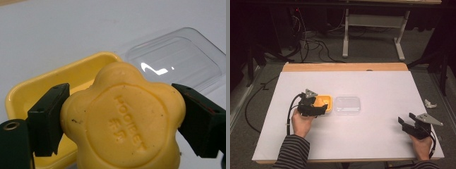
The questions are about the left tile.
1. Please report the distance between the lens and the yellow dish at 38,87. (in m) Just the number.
0.159
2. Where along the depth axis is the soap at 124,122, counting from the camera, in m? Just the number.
0.065
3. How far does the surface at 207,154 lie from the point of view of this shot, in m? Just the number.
0.073
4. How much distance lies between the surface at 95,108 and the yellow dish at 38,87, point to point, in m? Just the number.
0.117
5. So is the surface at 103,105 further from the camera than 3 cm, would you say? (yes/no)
yes
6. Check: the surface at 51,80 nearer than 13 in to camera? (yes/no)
yes
